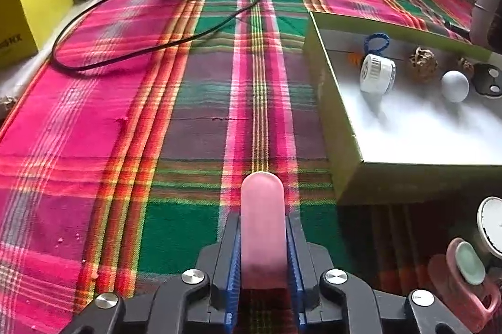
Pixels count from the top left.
How wide does the hand have to open to take the pink holder seen at (263, 253)?
I'd put it at 0.7 inches.
Guess how far the pink holder seen at (263, 253) is from the lens.
3.8 inches or so.
